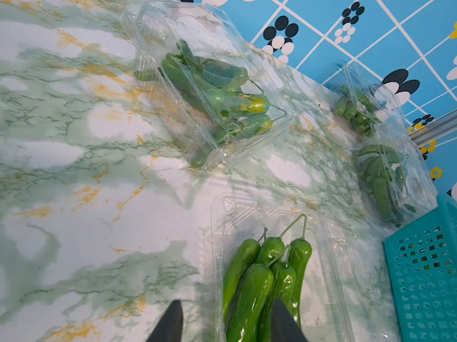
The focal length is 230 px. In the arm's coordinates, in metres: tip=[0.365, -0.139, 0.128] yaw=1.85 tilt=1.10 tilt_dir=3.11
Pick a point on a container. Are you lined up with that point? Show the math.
Container: at (207, 84)
Going straight down, the gripper lands at: (143, 320)
Offset right in the image ≈ 0.015 m
Offset up in the image ≈ 0.202 m
Image right, in the arm's axes = (cos(yaw), sin(yaw)) = (cos(1.85), sin(1.85)) = (-0.276, 0.961)
Image up, in the arm's axes = (-sin(yaw), cos(yaw)) = (-0.961, -0.276)
Move = offset right × image right + offset up × image up = 0.015 × (-0.276, 0.961) + 0.202 × (-0.961, -0.276) = (-0.198, -0.041) m
Target = tip + move = (0.365, -0.139) + (-0.198, -0.041) = (0.167, -0.180) m
Distance to move = √((-0.198)² + (-0.041)²) = 0.202 m
Lined up (within 0.02 m)? 0.202 ≥ 0.02, so no
